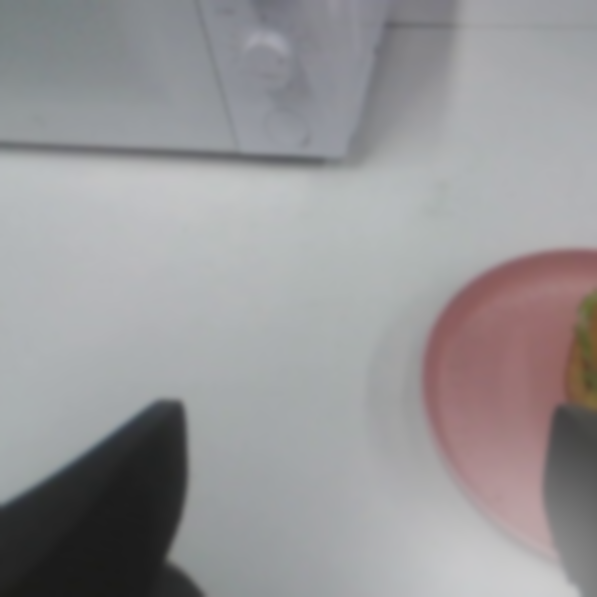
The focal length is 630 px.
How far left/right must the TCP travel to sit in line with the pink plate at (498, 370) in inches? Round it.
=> 3 right
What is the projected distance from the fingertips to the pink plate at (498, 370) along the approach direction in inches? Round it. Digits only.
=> 10
